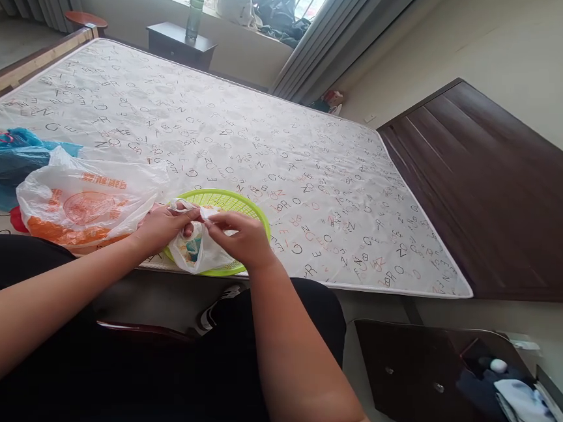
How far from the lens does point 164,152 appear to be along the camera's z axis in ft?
2.227

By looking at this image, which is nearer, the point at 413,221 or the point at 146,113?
the point at 146,113

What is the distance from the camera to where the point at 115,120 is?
62.4 centimetres

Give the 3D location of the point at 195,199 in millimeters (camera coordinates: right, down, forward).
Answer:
(-208, -38, 456)

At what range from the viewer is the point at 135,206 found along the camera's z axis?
441mm

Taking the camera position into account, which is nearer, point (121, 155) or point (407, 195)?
point (121, 155)

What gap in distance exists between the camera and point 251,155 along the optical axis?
0.937m

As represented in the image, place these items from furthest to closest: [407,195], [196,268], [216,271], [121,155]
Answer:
[407,195], [121,155], [216,271], [196,268]

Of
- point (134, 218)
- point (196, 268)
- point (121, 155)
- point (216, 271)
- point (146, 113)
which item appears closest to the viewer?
point (196, 268)

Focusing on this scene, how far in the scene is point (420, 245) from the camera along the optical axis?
125.9 centimetres

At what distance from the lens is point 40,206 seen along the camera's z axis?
0.329 metres

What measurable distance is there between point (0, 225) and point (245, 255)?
0.637 metres

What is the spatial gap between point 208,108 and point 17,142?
828 millimetres

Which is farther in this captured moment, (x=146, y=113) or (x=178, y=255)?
(x=146, y=113)

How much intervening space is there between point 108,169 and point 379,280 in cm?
108.8

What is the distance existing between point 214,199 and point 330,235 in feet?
1.959

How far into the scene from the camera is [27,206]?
0.993 feet

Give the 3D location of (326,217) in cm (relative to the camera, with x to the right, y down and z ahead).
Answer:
(17.8, 3.7, 98.1)

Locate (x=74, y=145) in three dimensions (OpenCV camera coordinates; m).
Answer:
(-0.634, -0.272, 0.460)

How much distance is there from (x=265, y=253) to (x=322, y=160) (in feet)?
3.443

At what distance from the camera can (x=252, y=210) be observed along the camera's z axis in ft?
1.658

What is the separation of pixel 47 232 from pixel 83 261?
0.915 feet

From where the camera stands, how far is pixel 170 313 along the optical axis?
0.751 m
